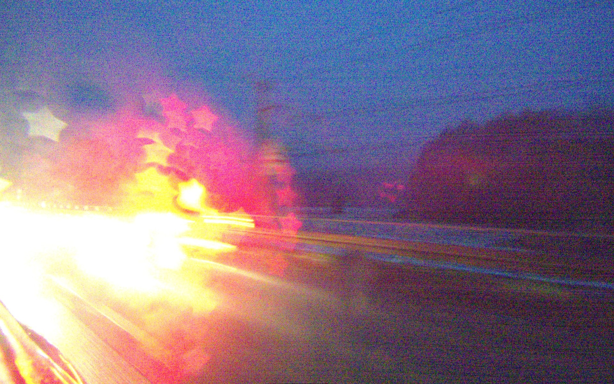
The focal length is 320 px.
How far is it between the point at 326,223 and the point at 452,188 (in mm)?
49088

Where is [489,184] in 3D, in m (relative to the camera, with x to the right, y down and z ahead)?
(25.59, -0.84, 43.57)

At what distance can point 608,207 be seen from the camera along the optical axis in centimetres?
2676

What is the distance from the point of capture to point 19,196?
47014mm

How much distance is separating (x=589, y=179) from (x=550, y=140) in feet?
62.8

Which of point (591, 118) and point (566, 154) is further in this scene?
point (591, 118)

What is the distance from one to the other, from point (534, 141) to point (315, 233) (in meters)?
44.3

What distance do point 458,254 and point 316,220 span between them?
16457 millimetres

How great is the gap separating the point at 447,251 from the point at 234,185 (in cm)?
1858

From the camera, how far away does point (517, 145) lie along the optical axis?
1661 inches

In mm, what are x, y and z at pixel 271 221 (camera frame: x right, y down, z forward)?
(-517, 491, 5301)

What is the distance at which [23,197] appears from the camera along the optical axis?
44662 millimetres

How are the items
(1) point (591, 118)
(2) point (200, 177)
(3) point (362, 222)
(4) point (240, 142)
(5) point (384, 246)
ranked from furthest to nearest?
(1) point (591, 118) > (2) point (200, 177) > (5) point (384, 246) > (4) point (240, 142) > (3) point (362, 222)

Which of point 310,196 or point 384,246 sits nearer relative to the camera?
point 310,196

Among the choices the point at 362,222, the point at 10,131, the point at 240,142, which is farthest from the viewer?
the point at 240,142

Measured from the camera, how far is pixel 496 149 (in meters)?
46.9

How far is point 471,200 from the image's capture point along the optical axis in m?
49.4

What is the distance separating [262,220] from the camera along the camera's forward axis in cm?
517

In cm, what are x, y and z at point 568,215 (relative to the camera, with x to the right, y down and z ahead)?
(2136, 192, 2556)

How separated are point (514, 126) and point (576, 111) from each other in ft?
31.8

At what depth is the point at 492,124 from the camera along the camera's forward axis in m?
45.9

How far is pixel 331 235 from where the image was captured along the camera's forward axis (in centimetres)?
709

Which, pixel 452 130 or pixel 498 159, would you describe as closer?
pixel 498 159
